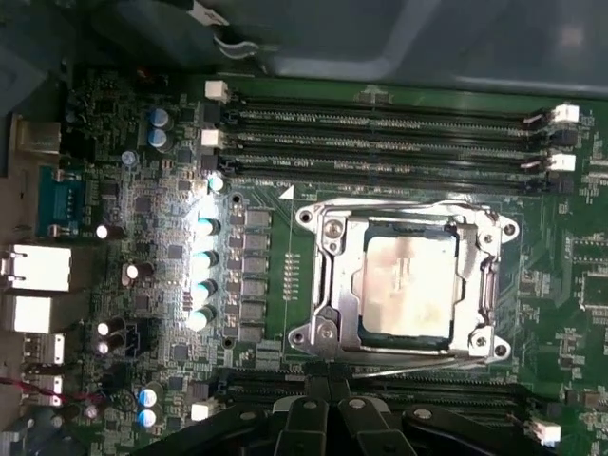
- More than 8.2 centimetres between the camera and the spot at pixel 309,66?
Options: Yes | No
- Yes
- From this vantage point, how far off is the spot at pixel 332,272?
Options: 17.0 centimetres | 33.3 centimetres
- 17.0 centimetres
- how far away is the cpu @ 408,286 from the camera in this shot
Options: 16.7 centimetres | 34.8 centimetres | 72.4 centimetres
- 16.7 centimetres
- Can you tell how far the spot at pixel 209,61 is from the camera?
Options: 87.9 centimetres | 50.2 centimetres | 16.4 centimetres | 28.7 centimetres
- 16.4 centimetres
- What distance separates the spot at pixel 193,402 from the camera?
Options: 30.4 centimetres | 17.5 centimetres | 5.9 centimetres | 10.1 centimetres
- 17.5 centimetres
- How far does the camera sit from the spot at pixel 585,158?
Options: 17.5 centimetres | 5.3 centimetres | 11.8 centimetres | 7.9 centimetres
- 17.5 centimetres
- If I drew a straight line from the cpu @ 408,286 to the spot at pixel 585,158, how long would it be?
Options: 10.5 centimetres | 19.4 centimetres | 5.7 centimetres
- 10.5 centimetres
